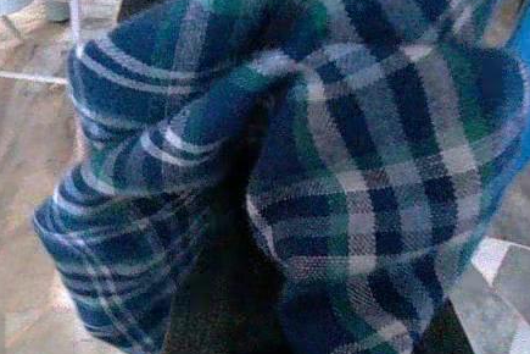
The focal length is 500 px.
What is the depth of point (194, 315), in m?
0.06
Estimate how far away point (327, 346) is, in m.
0.06
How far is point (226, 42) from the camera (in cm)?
5.9
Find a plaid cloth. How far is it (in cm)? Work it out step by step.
Position in the image: (328, 65)
Opposite edges: (117, 28), (492, 212)
Size in the image = √((492 - 117)² + (212 - 28)²) = 418 px
Real size ≈ 5.0 cm
Distance = focal length · real size / size in the image = 500 · 5.0 / 418 = 6.0 cm
